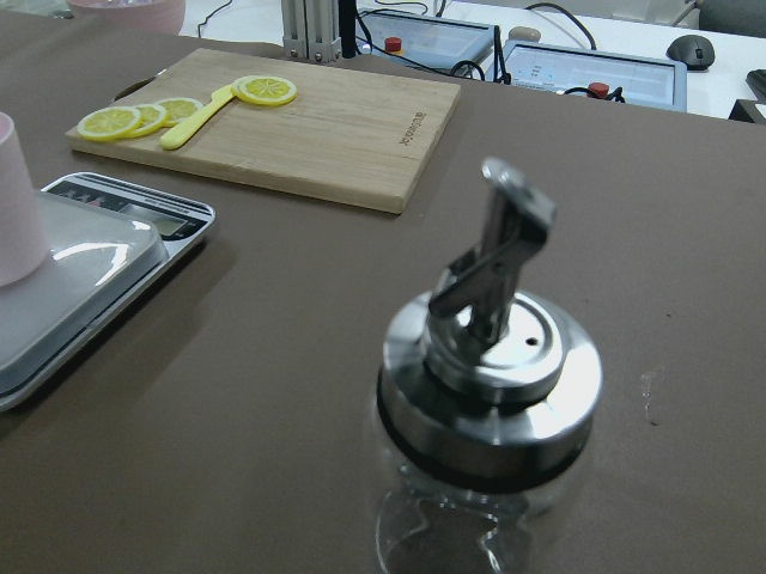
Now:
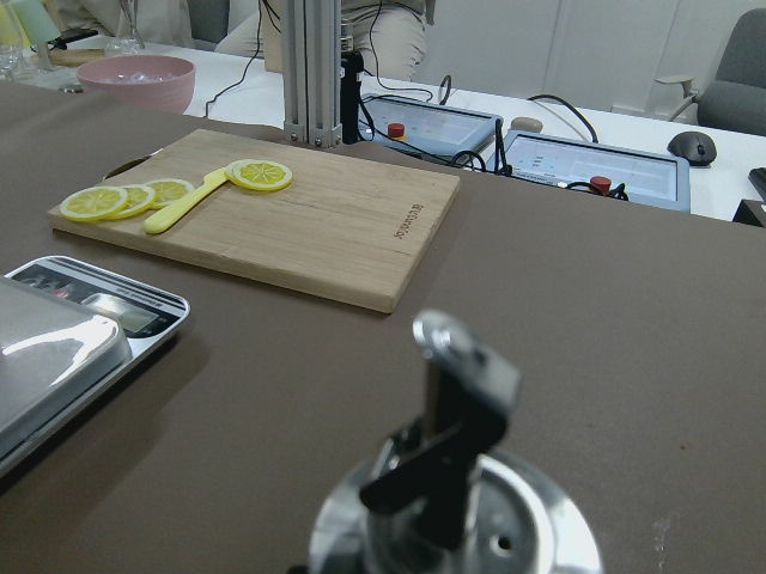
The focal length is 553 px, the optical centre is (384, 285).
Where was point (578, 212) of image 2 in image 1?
[576, 115]
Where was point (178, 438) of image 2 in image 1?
[219, 324]
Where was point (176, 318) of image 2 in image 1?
[204, 223]
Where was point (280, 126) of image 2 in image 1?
[279, 42]
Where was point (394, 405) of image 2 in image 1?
[409, 291]
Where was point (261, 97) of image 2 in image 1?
[252, 17]
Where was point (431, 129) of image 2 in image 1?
[428, 42]
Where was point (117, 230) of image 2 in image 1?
[135, 147]
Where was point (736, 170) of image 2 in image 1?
[734, 73]
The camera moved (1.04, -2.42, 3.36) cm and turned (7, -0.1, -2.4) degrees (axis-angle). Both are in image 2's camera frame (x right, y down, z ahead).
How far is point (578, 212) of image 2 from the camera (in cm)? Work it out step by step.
Match in image 1: (576, 115)
Lens distortion: small
With the camera's turn undone = (576, 115) rotated by (-7, 0.1, 2.4) degrees = (577, 194)
Shift in y = 194 - 212 = -18 px
Pixels from centre = 194 - 285 = -91 px
Depth = (focal length × move down - pixels from centre × move ahead) / shift = (553 × (-2.42) - (-91) × 3.36) / (-18) = (-1338.26 - (-305.76)) / (-18) = -1032.5 / (-18) = 57.4 cm
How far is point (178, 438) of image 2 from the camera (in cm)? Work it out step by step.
Match in image 1: (219, 324)
Lens distortion: small
With the camera's turn undone = (219, 324) rotated by (-7, 0.1, 2.4) degrees = (215, 386)
Shift in y = 386 - 438 = -52 px
Pixels from centre = 386 - 285 = 101 px
Depth = (focal length × move down - pixels from centre × move ahead) / shift = (553 × (-2.42) - 101 × 3.36) / (-52) = (-1338.26 - 339.36) / (-52) = -1677.62 / (-52) = 32.3 cm
